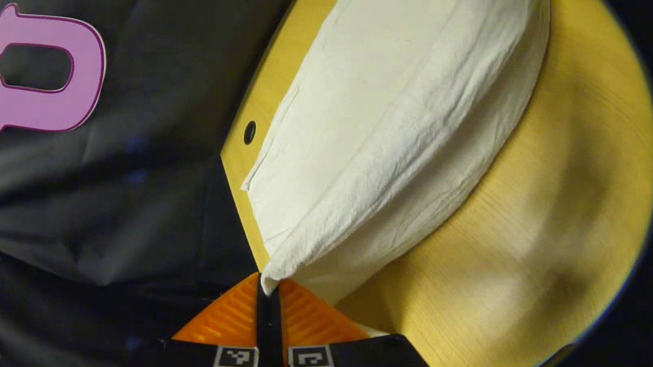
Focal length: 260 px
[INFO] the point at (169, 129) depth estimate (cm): 46.9
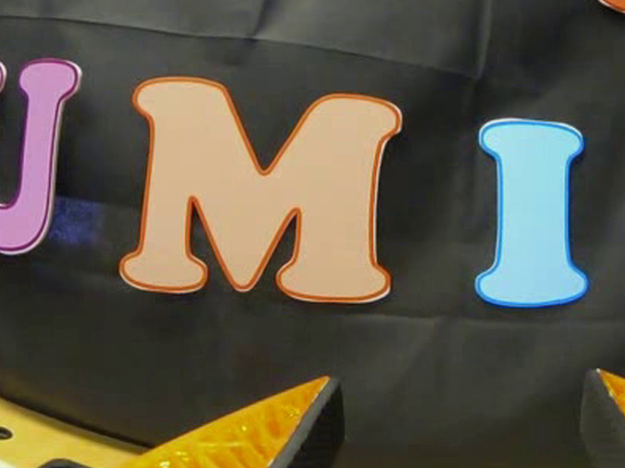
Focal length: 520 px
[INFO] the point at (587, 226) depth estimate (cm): 62.0
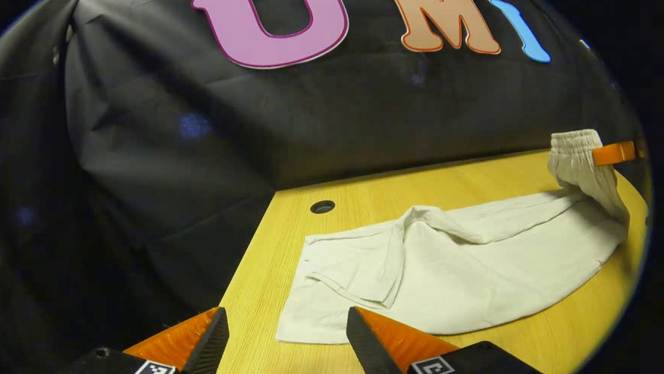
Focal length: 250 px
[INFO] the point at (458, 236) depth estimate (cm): 30.1
